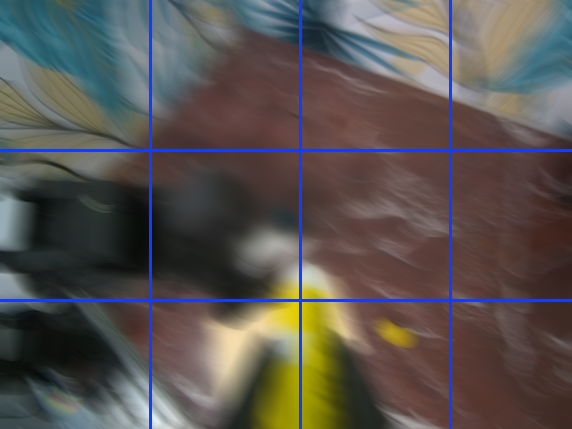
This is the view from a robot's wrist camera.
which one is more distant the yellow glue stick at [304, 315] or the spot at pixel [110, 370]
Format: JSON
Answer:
{"answer": "spot at pixel [110, 370]"}
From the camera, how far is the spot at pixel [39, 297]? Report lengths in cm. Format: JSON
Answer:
{"answer_cm": 18.5}
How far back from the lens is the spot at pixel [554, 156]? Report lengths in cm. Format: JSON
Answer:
{"answer_cm": 39.4}
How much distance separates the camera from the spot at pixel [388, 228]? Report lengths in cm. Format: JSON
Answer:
{"answer_cm": 41.3}
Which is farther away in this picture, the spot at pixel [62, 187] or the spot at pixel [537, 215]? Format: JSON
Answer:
{"answer": "spot at pixel [537, 215]"}
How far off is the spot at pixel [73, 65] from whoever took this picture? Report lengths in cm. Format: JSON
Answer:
{"answer_cm": 51.2}
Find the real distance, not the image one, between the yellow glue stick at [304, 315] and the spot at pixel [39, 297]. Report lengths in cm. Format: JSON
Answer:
{"answer_cm": 20.3}
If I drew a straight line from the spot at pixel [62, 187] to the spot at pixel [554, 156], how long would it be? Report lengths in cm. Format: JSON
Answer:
{"answer_cm": 67.8}
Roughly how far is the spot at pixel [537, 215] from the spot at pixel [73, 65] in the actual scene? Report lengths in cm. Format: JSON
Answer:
{"answer_cm": 89.9}
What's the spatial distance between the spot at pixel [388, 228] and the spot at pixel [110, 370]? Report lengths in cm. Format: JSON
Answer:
{"answer_cm": 51.3}
